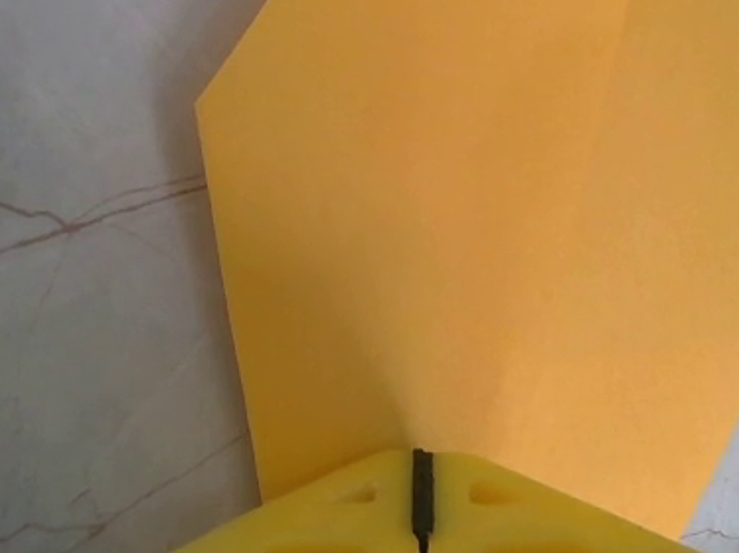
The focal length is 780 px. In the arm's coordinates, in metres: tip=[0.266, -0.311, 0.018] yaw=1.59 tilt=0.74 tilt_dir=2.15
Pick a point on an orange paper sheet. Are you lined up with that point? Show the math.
Orange paper sheet: pixel (492, 123)
Spot straight below the gripper: (406, 487)
Offset right in the image ~ 0.010 m
Offset up in the image ~ 0.045 m
Image right, in the arm's axes = (cos(yaw), sin(yaw)) = (cos(1.59), sin(1.59)) = (-0.019, 1.000)
Image up, in the arm's axes = (-sin(yaw), cos(yaw)) = (-1.000, -0.019)
Move = offset right * image right + offset up * image up = 0.010 * (-0.019, 1.000) + 0.045 * (-1.000, -0.019) = (-0.045, 0.009) m
Goal = tip + move = (0.266, -0.311) + (-0.045, 0.009) = (0.221, -0.302) m
Length of the move = sqrt((-0.045)**2 + 0.009**2) = 0.046 m
Lined up (within 0.02 m)? 0.046 >= 0.02, so no
